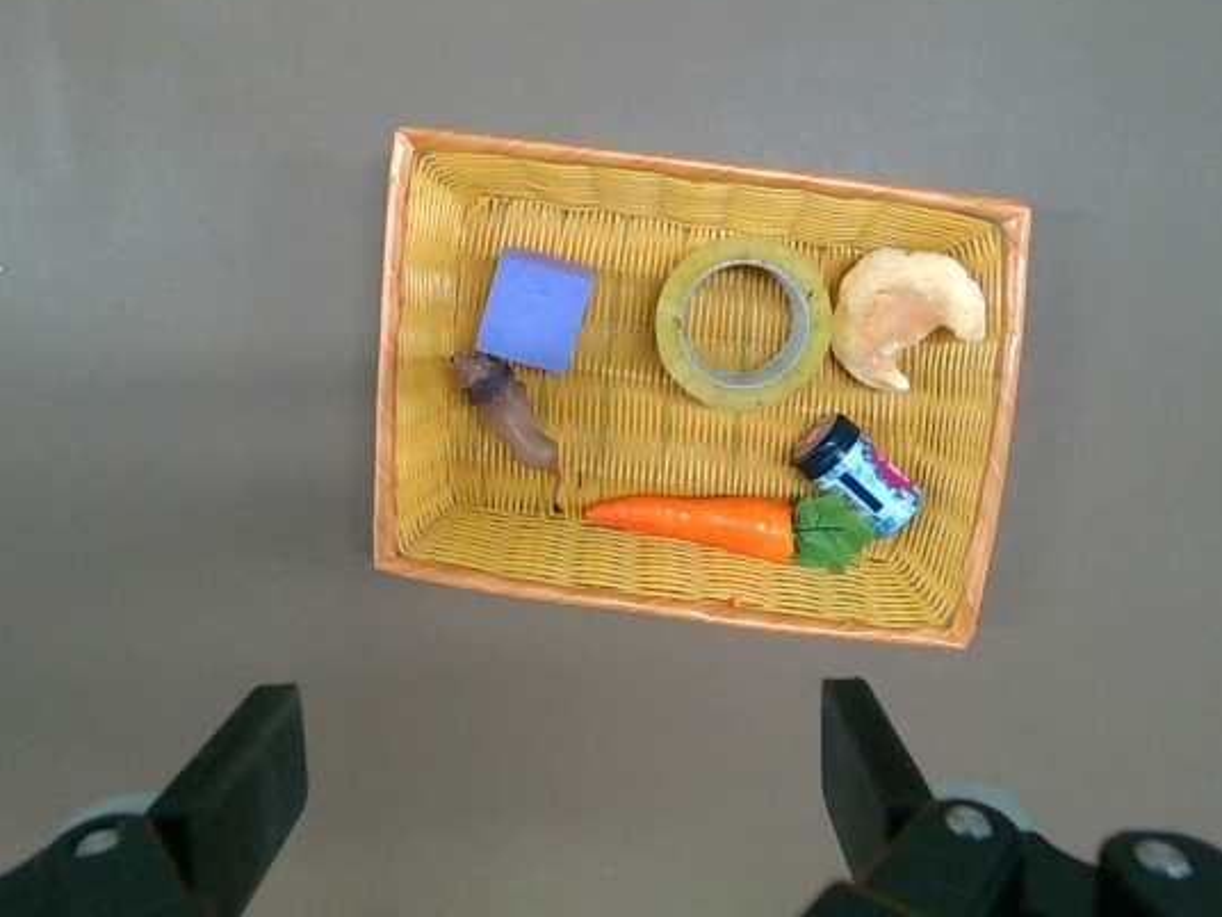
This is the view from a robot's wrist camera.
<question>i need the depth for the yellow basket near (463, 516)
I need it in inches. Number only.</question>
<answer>23.4</answer>
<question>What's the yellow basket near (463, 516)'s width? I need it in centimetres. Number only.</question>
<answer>37.3</answer>
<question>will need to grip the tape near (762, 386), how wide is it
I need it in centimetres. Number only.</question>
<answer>10.4</answer>
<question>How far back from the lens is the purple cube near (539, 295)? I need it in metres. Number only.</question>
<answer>0.536</answer>
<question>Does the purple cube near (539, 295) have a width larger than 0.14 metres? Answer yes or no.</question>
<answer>No</answer>
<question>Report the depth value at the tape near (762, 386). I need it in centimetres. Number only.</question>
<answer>53.7</answer>
